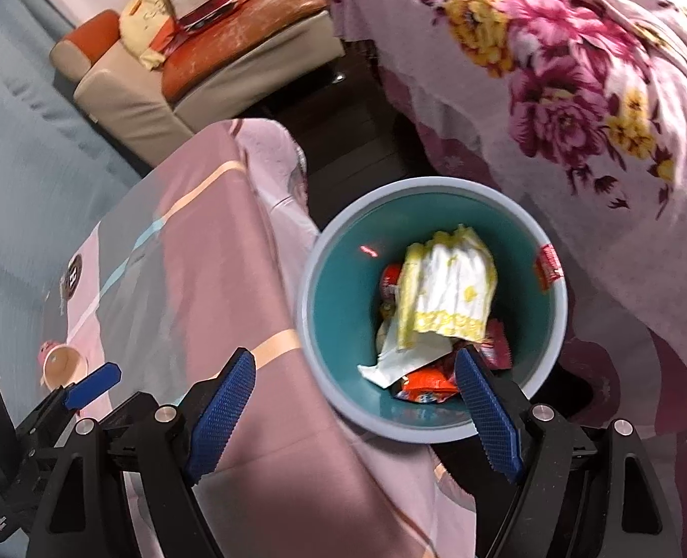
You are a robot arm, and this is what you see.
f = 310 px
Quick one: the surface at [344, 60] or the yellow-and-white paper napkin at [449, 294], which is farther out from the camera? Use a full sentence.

Of the yellow-and-white paper napkin at [449, 294] and the surface at [344, 60], the one with the larger depth is the surface at [344, 60].

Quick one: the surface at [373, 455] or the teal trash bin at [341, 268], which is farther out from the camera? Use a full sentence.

Of the teal trash bin at [341, 268] and the surface at [373, 455], the one with the larger depth is the teal trash bin at [341, 268].

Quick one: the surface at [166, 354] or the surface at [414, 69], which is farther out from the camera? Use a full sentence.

Of the surface at [414, 69] and the surface at [166, 354], the one with the larger depth is the surface at [414, 69].

